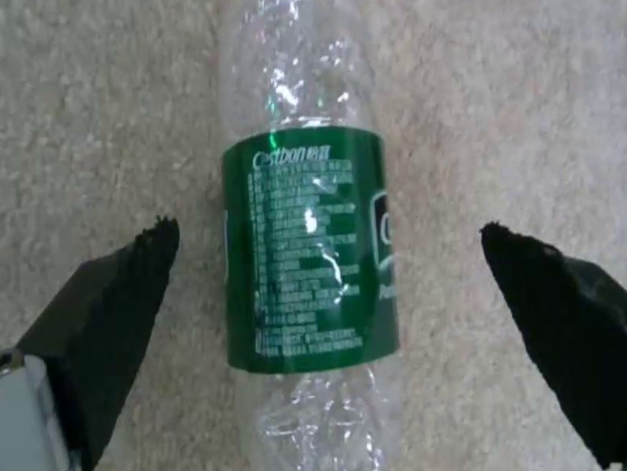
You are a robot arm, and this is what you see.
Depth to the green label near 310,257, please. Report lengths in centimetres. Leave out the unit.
11.3
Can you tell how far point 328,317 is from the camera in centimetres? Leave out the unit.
11.1
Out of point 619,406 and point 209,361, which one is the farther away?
point 209,361
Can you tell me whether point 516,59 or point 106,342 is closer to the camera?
point 106,342
